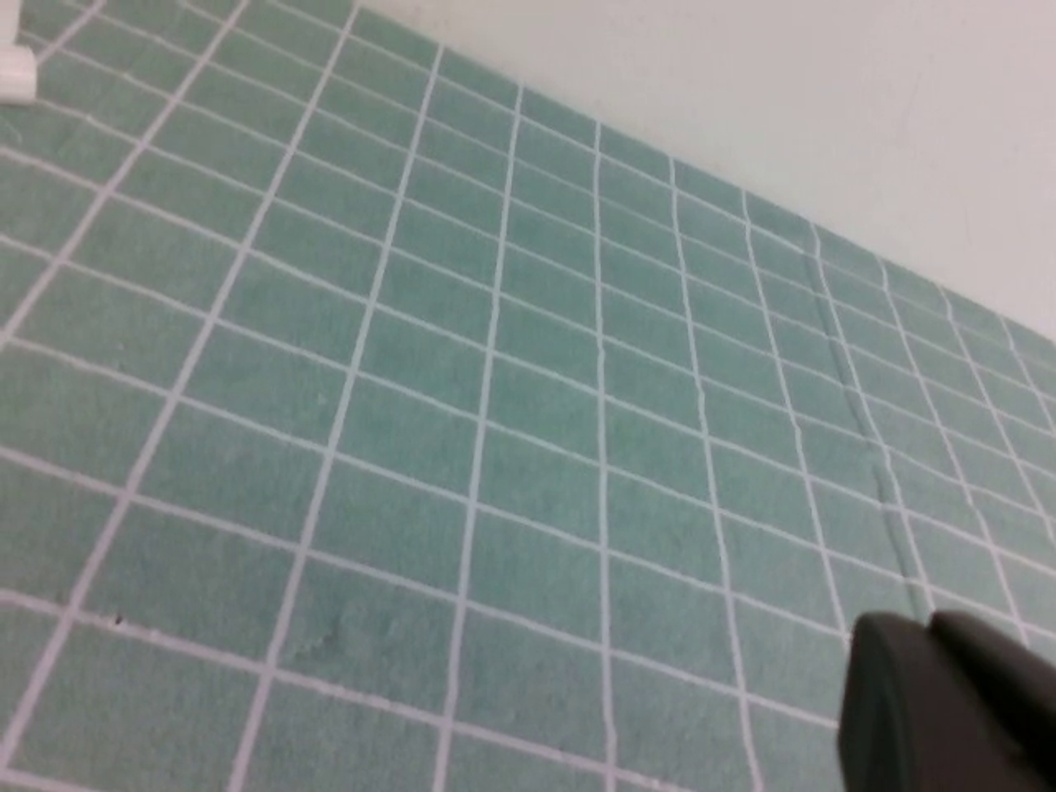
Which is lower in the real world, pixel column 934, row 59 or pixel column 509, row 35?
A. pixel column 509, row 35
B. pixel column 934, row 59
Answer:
A. pixel column 509, row 35
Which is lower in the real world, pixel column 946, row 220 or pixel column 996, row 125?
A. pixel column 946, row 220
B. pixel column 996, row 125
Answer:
A. pixel column 946, row 220
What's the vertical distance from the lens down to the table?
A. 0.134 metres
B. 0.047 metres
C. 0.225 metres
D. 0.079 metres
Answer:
C. 0.225 metres
